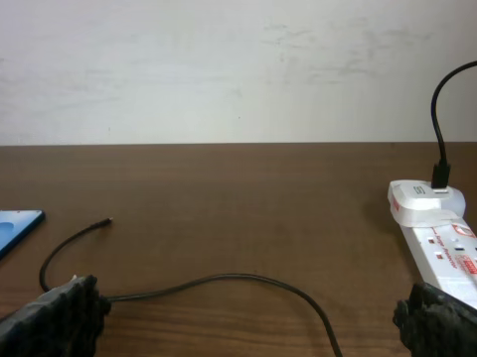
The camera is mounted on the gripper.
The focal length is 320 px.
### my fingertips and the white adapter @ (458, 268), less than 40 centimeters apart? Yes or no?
Yes

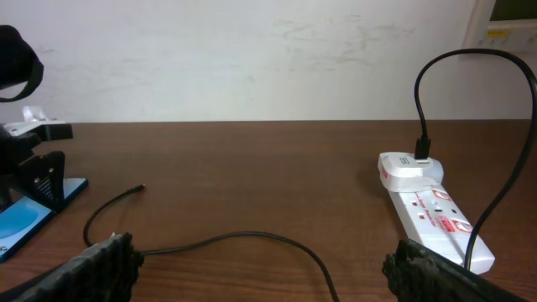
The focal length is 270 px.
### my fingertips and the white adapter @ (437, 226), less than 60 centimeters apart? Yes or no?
Yes

